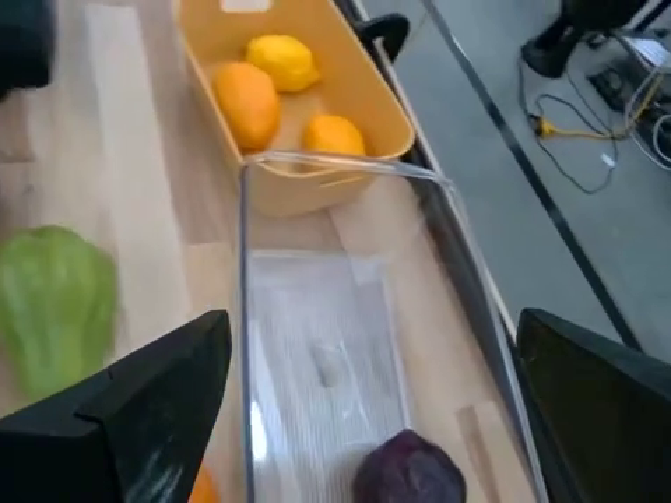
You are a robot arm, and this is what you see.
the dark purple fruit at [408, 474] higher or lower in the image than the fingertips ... lower
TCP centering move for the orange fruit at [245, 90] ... 8 centimetres left / 5 centimetres up
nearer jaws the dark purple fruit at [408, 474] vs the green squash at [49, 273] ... the dark purple fruit
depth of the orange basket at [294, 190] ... 34 centimetres
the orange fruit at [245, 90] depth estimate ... 37 centimetres
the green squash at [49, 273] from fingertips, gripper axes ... 17 centimetres left / 4 centimetres down / 14 centimetres forward
